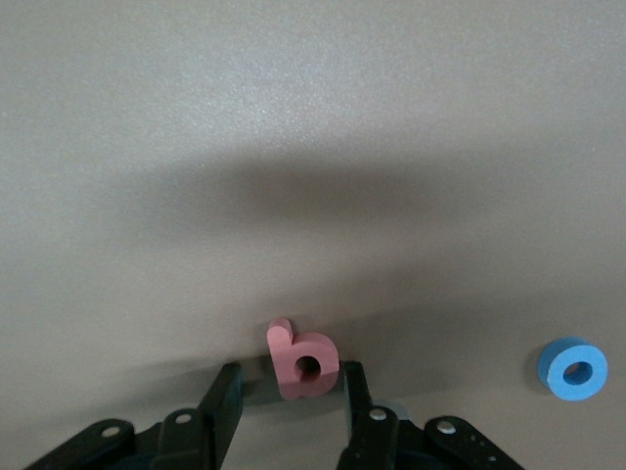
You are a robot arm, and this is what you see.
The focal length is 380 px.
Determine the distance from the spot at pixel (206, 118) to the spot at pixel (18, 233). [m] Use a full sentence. The segment joining the spot at pixel (206, 118) and the spot at pixel (18, 233) has a length of 0.084 metres.
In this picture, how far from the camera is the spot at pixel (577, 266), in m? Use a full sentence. Relative to the camera, the spot at pixel (577, 266) sits at a depth of 0.148 metres.
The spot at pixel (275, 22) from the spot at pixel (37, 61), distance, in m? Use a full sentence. The Euclidean distance from the spot at pixel (275, 22) to the spot at pixel (37, 61) measures 0.082 metres.
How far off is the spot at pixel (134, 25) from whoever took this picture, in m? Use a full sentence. The camera sees the spot at pixel (134, 25) at a depth of 0.126 metres.
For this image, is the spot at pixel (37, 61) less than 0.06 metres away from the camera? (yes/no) no
